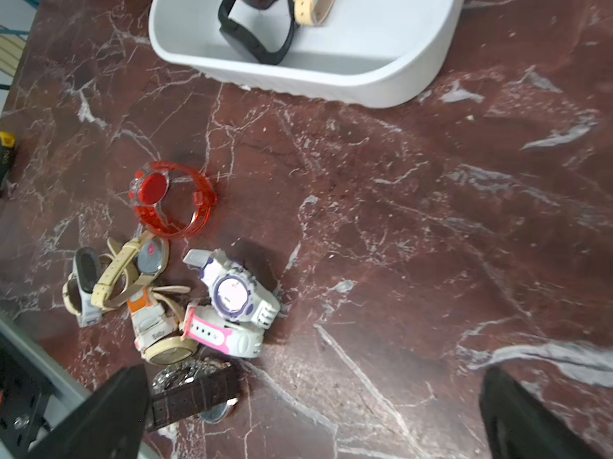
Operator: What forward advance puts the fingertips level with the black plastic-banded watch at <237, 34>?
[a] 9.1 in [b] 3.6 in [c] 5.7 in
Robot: [a] 9.1 in
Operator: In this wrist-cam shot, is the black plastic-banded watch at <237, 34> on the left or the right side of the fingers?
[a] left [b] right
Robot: [a] left
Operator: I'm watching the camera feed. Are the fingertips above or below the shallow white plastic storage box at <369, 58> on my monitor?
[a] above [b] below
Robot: [b] below
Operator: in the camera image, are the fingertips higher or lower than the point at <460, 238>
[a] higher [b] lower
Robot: [b] lower
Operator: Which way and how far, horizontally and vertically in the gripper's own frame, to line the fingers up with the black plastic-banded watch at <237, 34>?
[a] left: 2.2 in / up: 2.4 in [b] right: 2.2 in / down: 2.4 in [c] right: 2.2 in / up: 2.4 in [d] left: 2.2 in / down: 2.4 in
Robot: [a] left: 2.2 in / up: 2.4 in
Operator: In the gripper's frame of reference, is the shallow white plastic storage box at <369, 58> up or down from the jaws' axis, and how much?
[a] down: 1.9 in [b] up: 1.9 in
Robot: [b] up: 1.9 in
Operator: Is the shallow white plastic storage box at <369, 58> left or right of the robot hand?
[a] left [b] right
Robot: [b] right
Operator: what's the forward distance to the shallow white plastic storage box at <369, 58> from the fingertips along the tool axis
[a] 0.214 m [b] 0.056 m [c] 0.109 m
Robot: [a] 0.214 m
